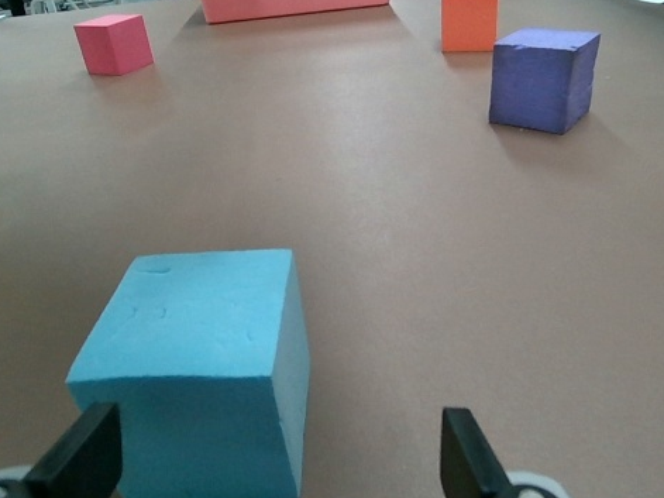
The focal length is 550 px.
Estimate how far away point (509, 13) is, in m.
0.775
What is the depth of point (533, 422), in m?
0.195
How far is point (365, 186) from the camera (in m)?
0.362
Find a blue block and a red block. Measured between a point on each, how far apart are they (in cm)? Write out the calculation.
Blue block: pixel (198, 350), depth ≈ 15.6 cm
Red block: pixel (113, 41), depth ≈ 66.2 cm
Difference in the image plane ≈ 33.6 cm
Depth difference = 66.2 - 15.6 = 50.6 cm
Total distance = √(difference in the image plane² + depth difference²) = √(33.6² + 50.6²) = 60.7 cm
